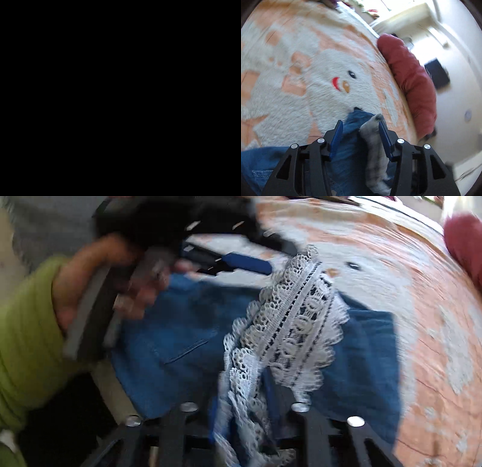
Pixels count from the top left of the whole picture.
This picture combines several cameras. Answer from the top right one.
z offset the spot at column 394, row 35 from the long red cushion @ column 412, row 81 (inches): 76.1
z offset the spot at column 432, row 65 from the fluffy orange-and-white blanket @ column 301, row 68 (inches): 70.3
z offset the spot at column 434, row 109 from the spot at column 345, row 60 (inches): 16.2
